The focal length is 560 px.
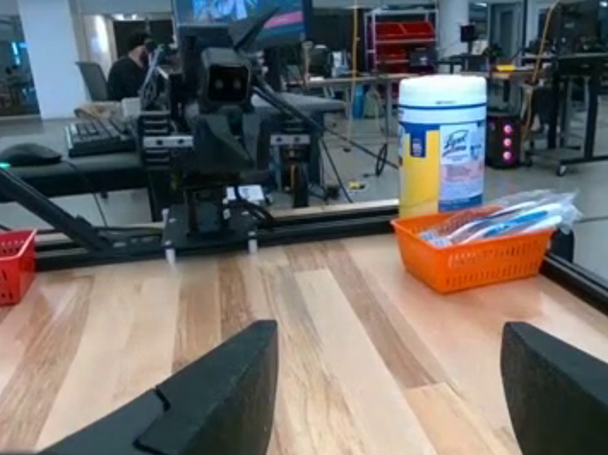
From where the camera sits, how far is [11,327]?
1.883 ft

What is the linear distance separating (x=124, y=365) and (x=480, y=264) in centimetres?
36.7

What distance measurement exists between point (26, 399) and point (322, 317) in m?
0.266

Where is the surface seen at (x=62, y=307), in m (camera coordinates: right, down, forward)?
(-0.262, 0.087, 0.617)

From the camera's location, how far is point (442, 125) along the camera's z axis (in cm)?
65.3

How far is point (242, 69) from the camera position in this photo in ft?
1.875

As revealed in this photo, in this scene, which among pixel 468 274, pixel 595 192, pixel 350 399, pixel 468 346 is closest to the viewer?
pixel 350 399

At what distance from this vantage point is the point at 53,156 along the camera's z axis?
1117mm

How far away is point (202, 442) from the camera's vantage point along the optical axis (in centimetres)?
6.5

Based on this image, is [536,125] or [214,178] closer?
[214,178]

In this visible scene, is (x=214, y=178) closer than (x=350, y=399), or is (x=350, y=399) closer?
(x=350, y=399)

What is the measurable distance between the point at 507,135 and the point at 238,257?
14.094 ft

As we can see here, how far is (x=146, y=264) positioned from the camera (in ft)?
2.390

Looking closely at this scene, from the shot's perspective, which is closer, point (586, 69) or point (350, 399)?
point (350, 399)

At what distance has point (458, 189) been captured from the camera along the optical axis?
67.5 centimetres

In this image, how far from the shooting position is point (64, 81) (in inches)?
185.51

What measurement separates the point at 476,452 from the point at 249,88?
1.341 feet

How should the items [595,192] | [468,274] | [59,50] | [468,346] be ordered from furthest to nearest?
1. [59,50]
2. [595,192]
3. [468,274]
4. [468,346]

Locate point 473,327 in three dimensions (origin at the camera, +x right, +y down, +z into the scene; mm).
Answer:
(161, 95, 515)

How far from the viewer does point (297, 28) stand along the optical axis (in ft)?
3.325

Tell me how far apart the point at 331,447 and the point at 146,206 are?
0.905 meters

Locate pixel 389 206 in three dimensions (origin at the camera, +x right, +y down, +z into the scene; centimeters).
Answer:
(13.2, -3.2, 84.8)

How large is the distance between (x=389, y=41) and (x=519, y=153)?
1.430 metres
